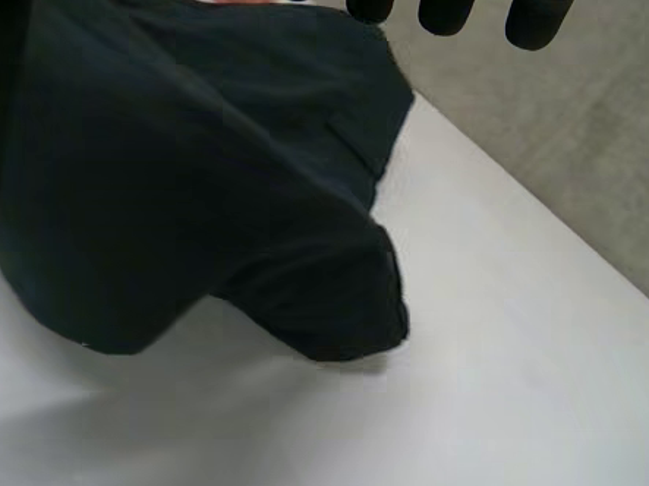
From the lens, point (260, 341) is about 25 cm away.
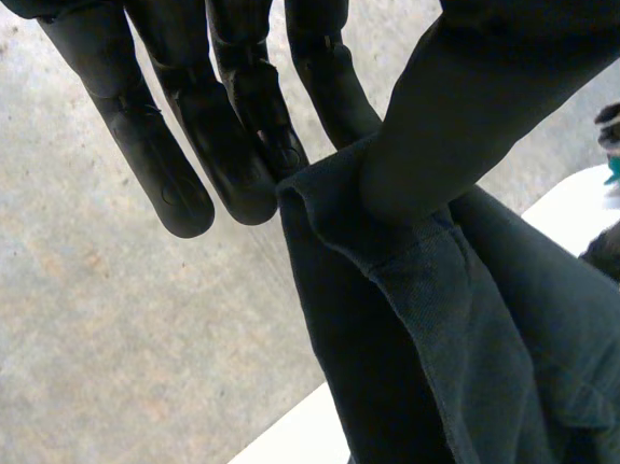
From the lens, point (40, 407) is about 65 cm away.
